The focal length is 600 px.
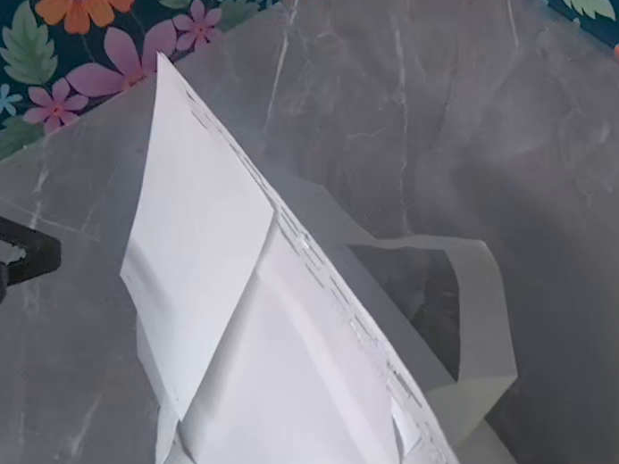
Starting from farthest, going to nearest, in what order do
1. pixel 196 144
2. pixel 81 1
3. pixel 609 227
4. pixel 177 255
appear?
pixel 81 1, pixel 609 227, pixel 177 255, pixel 196 144

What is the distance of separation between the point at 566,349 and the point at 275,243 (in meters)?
0.308

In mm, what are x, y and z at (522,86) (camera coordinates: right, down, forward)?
(215, -135, 587)

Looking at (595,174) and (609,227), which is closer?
(609,227)

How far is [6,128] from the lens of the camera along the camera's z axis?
0.701 m

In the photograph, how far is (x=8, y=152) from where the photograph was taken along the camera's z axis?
0.722 metres

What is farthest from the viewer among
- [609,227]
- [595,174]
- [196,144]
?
[595,174]

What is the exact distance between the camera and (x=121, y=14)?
0.699m

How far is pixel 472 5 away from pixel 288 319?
56.1cm

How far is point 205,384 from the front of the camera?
26.9 cm

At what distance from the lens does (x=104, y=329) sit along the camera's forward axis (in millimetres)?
519

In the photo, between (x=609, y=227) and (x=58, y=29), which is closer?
(x=609, y=227)

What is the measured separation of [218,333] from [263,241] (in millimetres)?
53

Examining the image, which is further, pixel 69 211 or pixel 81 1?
pixel 81 1

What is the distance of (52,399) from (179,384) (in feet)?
0.886

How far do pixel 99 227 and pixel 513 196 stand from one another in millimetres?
373

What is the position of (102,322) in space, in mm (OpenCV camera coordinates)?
(-166, 72, 524)

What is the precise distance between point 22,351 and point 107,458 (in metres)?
0.125

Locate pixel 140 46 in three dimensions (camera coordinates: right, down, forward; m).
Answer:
(-0.181, -0.191, 0.733)

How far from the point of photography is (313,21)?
0.698m

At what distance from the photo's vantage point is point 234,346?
247mm

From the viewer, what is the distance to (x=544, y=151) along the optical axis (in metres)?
0.535

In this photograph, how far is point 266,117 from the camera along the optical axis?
62.3cm
